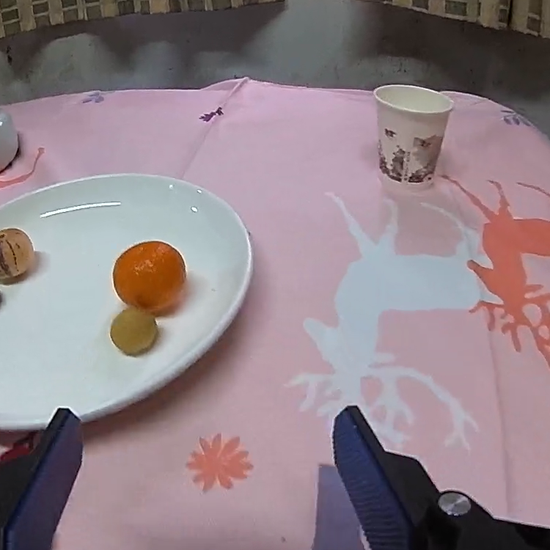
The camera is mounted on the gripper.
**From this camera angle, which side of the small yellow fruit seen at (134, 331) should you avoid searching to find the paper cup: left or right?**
Left

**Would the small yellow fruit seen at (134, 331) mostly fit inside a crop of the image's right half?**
No

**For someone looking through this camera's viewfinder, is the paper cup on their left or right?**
Right

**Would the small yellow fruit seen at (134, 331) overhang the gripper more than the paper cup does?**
No

